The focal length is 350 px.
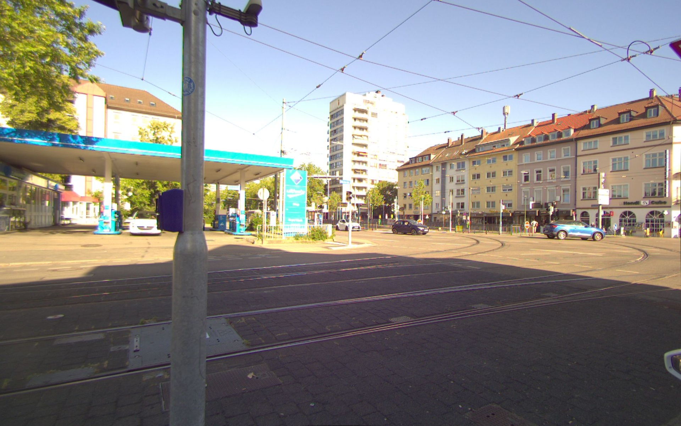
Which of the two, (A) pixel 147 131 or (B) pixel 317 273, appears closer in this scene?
(B) pixel 317 273

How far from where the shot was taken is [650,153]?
46.8m

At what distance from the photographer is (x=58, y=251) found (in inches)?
507

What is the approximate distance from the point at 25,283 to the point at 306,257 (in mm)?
6783

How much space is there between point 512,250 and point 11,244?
2062 cm

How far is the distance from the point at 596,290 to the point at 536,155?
62.0m

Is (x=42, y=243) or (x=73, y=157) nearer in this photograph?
(x=42, y=243)

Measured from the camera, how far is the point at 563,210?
5522cm

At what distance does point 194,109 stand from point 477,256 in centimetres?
1216

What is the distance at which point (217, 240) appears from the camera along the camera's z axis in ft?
58.8

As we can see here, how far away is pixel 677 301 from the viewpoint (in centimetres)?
601

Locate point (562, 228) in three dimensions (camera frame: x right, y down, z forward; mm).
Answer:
(17204, 959, 27400)

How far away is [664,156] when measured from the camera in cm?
4546

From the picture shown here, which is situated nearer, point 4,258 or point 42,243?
point 4,258

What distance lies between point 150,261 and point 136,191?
147 ft

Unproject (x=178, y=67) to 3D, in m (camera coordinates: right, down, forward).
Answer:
(-0.75, -0.65, 1.60)

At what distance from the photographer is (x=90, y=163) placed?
25.4m

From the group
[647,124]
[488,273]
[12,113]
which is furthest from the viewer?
[647,124]

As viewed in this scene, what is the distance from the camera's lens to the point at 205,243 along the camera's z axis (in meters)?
16.2

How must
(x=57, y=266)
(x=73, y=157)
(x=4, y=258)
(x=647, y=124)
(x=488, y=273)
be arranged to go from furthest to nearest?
(x=647, y=124)
(x=73, y=157)
(x=4, y=258)
(x=57, y=266)
(x=488, y=273)

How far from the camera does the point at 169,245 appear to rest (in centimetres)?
1519

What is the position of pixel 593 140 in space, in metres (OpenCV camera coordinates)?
(37.71, -10.81, 52.55)

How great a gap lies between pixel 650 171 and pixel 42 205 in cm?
6974
